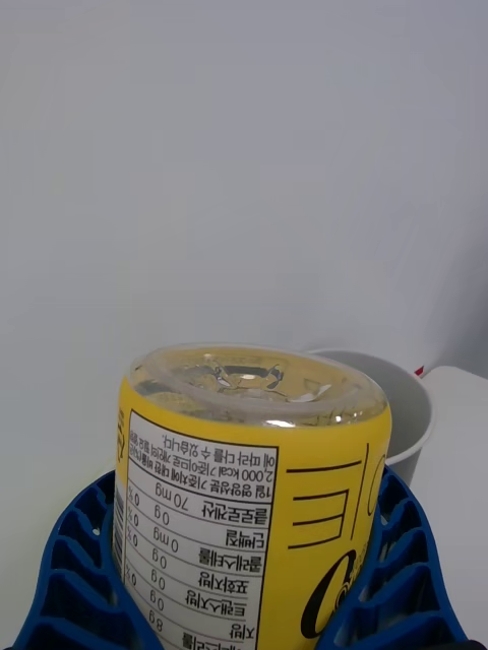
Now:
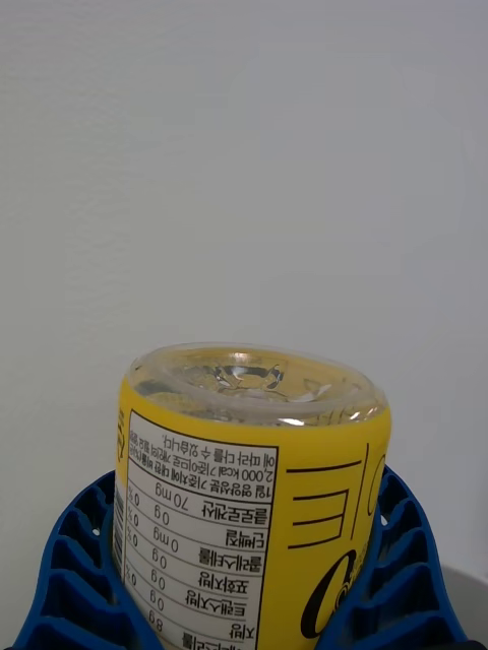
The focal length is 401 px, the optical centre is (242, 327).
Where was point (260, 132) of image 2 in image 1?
[211, 46]
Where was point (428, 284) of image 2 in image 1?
[369, 149]
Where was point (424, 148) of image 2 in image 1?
[366, 19]
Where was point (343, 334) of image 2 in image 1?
[293, 201]
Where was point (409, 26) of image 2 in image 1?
out of view
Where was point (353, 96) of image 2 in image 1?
out of view
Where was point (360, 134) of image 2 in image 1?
[301, 22]
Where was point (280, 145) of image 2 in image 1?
[229, 54]
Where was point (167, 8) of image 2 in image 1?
out of view
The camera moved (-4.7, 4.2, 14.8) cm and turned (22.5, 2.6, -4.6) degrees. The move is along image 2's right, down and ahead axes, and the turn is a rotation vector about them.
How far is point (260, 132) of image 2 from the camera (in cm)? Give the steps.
Same point in image 1: (211, 46)
Lens distortion: small
With the camera's turn undone = (211, 46) rotated by (-22.5, -2.6, 4.6) degrees = (212, 235)
Parallax in y = 235 - 132 = 103 px
Pixels from centre = 235 - 327 = -92 px
Depth = (focal length * move down - pixels from centre * move ahead) / parallax = (401 * 4.2 - (-92) * 14.8) / 103 = (1684.2 - (-1361.6)) / 103 = 3045.8 / 103 = 29.6 cm
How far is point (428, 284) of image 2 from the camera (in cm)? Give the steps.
Same point in image 1: (369, 149)
Lens distortion: small
With the camera's turn undone = (369, 149) rotated by (-22.5, -2.6, 4.6) degrees = (346, 327)
Parallax in x = 346 - 428 = -82 px
Pixels from centre = 346 - 242 = 104 px
Depth = (focal length * move right - pixels from centre * move ahead) / parallax = (401 * (-4.7) - 104 * 14.8) / (-82) = (-1884.7 - 1539.2) / (-82) = -3423.9 / (-82) = 41.8 cm
